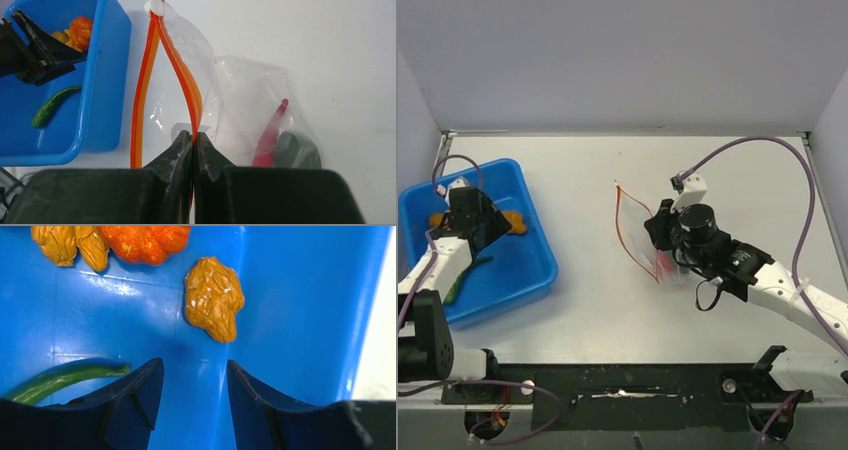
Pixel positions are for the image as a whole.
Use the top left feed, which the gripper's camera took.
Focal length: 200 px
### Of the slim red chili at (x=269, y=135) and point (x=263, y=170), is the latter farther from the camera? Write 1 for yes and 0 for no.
0

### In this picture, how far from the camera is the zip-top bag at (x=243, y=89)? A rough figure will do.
about 14 inches

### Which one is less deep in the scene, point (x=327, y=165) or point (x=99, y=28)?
point (x=327, y=165)

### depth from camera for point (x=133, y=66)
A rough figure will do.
about 18 inches

